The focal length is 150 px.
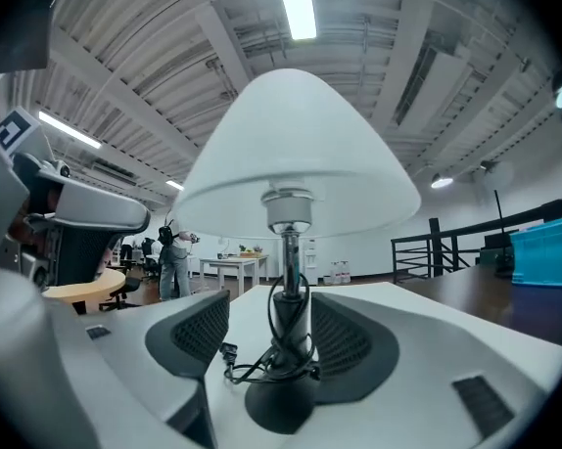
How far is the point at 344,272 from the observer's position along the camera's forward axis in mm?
3143

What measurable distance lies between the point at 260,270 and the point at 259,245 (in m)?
0.659

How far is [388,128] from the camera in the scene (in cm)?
202.3

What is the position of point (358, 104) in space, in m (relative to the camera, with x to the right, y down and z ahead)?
(1.149, -1.708, 1.625)

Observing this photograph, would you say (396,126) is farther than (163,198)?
No

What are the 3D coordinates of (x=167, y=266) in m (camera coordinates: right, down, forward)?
(-1.417, 0.551, 1.545)

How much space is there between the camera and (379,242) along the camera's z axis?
327.5 centimetres

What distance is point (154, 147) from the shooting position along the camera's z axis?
2.088 metres

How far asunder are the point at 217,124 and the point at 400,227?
4.546m

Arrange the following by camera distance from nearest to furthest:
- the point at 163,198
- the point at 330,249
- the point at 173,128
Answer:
the point at 173,128
the point at 330,249
the point at 163,198

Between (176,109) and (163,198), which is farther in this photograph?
(163,198)

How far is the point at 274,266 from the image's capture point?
3676 millimetres

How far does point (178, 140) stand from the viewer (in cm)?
189.8

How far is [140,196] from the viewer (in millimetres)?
3449

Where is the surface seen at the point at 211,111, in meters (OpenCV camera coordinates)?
(-0.974, -1.627, 1.650)

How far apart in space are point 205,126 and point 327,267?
377.8 cm

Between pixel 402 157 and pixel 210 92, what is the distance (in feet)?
13.625

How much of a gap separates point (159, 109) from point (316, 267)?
4.008m

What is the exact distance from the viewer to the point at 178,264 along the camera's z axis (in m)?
1.572

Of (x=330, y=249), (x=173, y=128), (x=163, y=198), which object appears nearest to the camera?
(x=173, y=128)

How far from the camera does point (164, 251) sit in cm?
150.1

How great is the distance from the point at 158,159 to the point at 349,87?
3.811m
